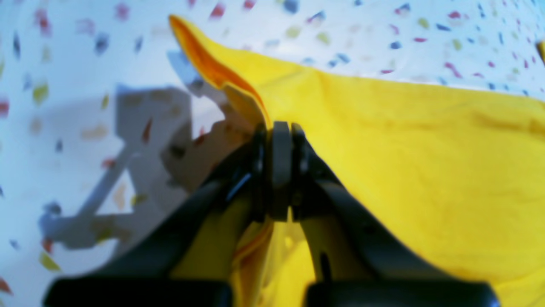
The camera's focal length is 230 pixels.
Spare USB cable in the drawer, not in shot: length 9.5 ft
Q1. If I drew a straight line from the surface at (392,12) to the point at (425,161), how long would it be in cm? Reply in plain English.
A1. Just about 13.6 cm.

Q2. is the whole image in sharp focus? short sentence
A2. No, much of it is soft, including the gripper in the foreground.

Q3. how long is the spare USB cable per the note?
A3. The spare USB cable is 9.5 ft long.

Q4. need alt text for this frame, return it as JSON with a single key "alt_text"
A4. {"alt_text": "Black gripper pinching a fold of yellow fabric above a white surface with colourful speckles"}

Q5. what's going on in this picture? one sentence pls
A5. A black gripper is at a raised fold of yellow fabric, which is spread over a white surface with multicoloured flecks.

